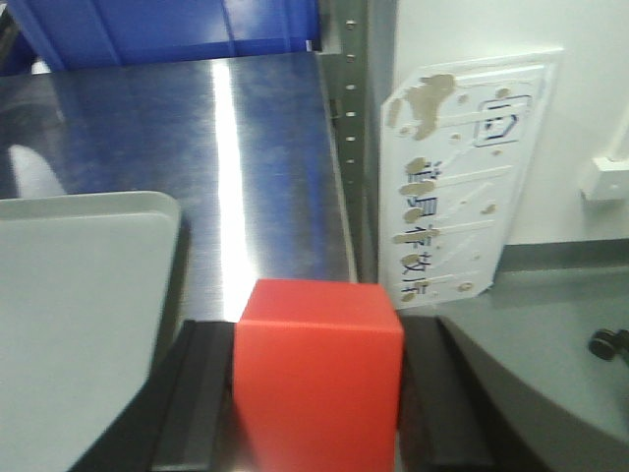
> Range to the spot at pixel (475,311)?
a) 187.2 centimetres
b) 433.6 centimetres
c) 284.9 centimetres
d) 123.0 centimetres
d
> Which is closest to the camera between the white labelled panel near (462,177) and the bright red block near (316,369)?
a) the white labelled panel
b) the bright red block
b
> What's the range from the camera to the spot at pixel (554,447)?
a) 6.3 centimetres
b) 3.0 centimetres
a
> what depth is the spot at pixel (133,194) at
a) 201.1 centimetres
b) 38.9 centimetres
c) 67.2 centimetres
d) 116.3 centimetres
b
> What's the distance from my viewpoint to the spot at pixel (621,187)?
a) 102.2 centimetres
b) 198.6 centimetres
a
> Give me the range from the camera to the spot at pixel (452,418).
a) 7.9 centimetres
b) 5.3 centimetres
a
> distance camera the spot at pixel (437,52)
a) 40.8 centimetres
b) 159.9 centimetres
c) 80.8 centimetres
c
